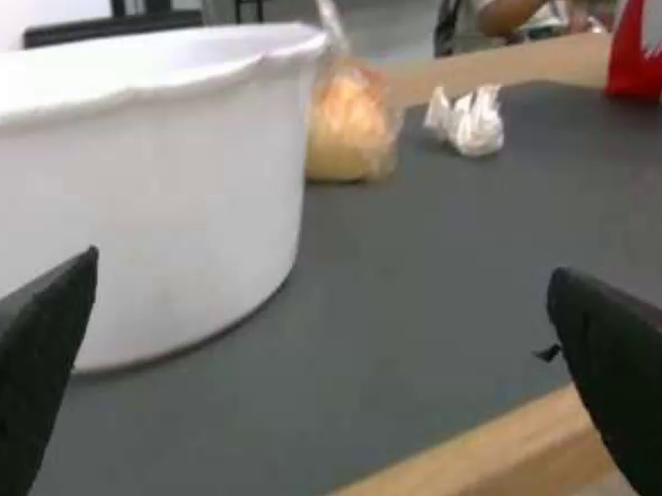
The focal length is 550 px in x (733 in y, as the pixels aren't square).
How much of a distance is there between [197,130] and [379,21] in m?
3.396

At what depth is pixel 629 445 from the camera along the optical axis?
9.8 cm

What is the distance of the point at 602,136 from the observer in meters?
0.478

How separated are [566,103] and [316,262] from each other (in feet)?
1.285

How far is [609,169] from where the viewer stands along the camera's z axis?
408mm

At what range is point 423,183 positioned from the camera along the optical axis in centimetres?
40.3

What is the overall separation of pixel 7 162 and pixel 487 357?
0.625ft

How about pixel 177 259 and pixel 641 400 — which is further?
pixel 177 259

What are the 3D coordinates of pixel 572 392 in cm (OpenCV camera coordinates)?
(8.9, 4.1, 21.1)

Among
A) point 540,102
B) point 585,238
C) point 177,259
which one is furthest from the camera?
point 540,102

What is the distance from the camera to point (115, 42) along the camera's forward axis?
0.351m

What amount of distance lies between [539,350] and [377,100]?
213 millimetres

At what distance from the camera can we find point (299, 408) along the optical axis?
0.674 feet

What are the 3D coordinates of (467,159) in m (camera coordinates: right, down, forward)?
(0.105, -0.052, 0.442)

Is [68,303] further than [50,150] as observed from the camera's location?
No

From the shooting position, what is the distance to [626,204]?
13.99 inches

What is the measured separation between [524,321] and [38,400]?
209mm

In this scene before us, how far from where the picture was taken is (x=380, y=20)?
3429mm

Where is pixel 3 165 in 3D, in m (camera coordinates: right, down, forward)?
(-0.112, -0.022, 0.178)

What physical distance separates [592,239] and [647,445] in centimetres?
24.1

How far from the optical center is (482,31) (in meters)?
2.196

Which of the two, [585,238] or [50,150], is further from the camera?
[585,238]

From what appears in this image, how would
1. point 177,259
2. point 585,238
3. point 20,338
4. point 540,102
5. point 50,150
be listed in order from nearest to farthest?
point 20,338 → point 50,150 → point 177,259 → point 585,238 → point 540,102
